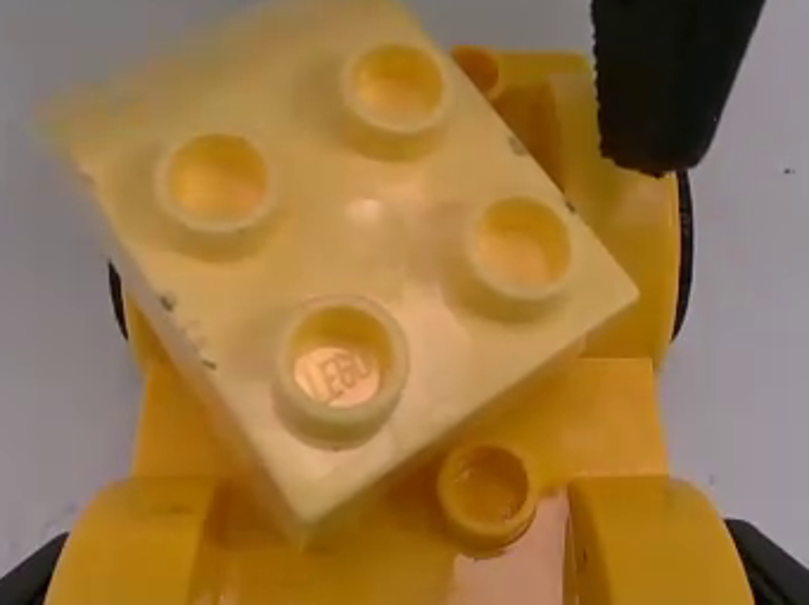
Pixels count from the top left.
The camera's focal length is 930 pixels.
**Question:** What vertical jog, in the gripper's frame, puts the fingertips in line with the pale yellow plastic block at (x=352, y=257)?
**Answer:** 0.040 m up

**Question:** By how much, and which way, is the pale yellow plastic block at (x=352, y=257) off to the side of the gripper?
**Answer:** 0.004 m to the left

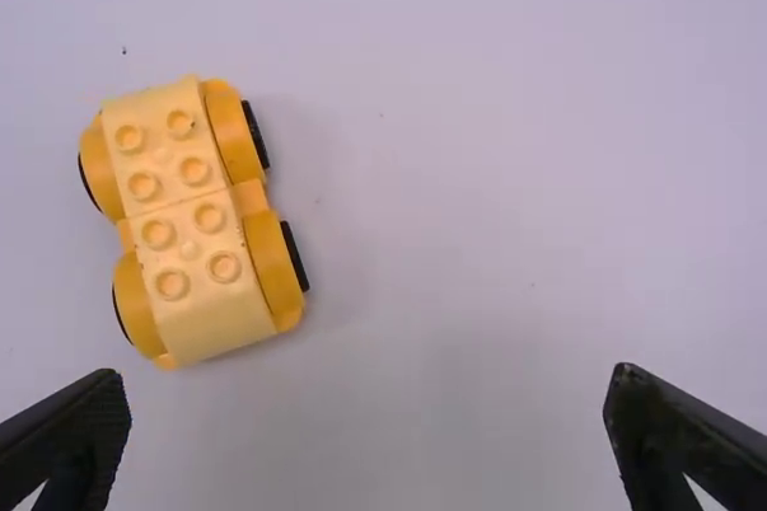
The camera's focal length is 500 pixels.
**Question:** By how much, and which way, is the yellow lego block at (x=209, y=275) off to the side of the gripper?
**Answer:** 0.046 m to the left

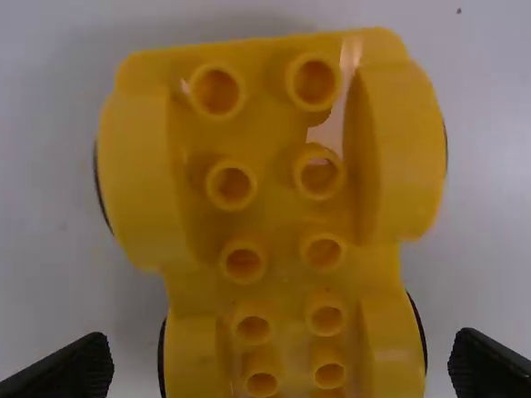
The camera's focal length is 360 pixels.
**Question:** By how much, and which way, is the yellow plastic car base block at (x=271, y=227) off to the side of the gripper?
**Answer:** 0.002 m to the left

